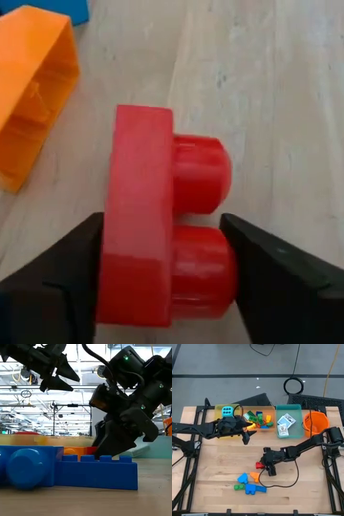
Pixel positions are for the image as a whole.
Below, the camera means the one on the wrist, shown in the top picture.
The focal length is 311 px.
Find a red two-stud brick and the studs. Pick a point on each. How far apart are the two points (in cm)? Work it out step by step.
Red two-stud brick: at (153, 191), depth ≈ 8.6 cm
Studs: at (216, 272), depth ≈ 8.4 cm
Difference in the image plane ≈ 2.8 cm
Depth difference = 8.6 - 8.4 = 0.2 cm
Distance = √(difference in the image plane² + depth difference²) = √(2.8² + 0.2²) = 2.8 cm
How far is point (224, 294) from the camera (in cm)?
8.4
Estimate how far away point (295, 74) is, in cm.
13.9
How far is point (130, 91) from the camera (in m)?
0.13
